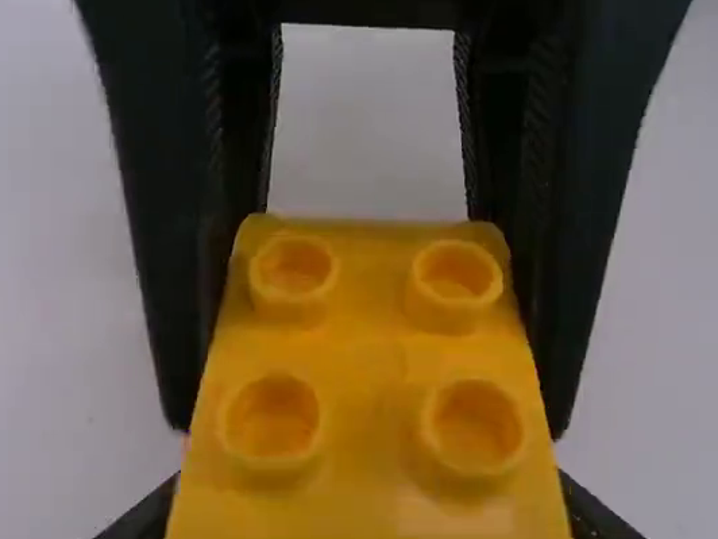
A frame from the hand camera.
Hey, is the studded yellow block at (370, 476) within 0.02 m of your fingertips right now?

no

